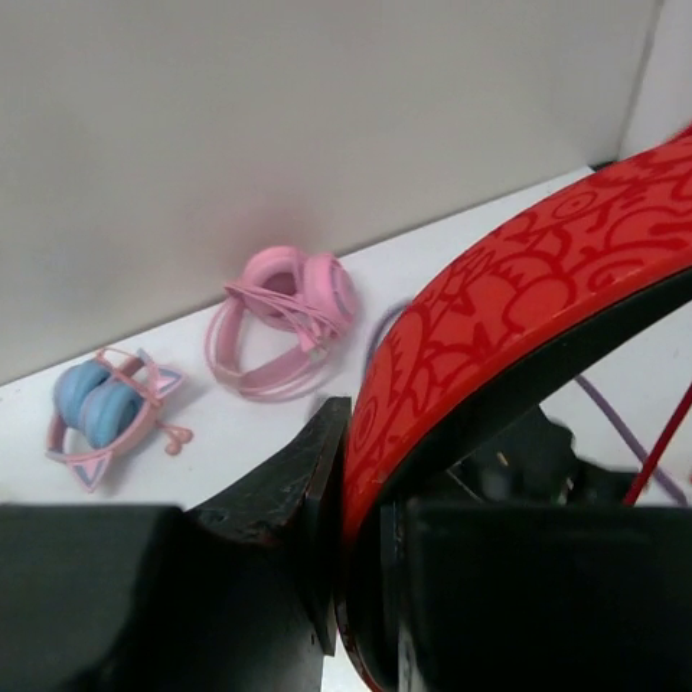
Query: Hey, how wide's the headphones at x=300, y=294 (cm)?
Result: About 20.9 cm.
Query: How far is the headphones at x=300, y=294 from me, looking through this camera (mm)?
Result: I'd estimate 718 mm.
